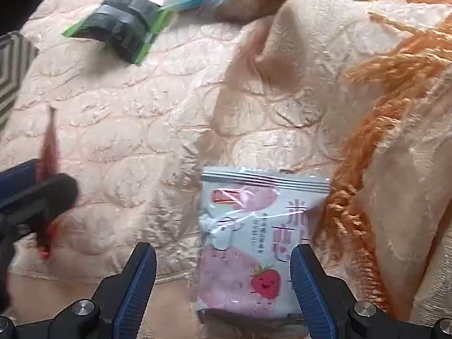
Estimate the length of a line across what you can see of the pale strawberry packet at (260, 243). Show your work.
Real size ≈ 7.0 cm
Edges: (254, 320), (266, 171)
Size in the image = √((266 - 254)² + (320 - 171)²) = 149 px
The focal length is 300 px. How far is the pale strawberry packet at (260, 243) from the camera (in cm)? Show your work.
Distance from the camera = focal length · real size / size in the image = 300 · 7.0 / 149 = 14.1 cm
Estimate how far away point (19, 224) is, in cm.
10.4
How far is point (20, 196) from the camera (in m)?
0.110
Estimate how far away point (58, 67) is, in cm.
20.8
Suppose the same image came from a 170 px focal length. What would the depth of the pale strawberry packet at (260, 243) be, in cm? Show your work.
Distance from the camera = focal length · real size / size in the image = 170 · 7.0 / 149 = 8.0 cm
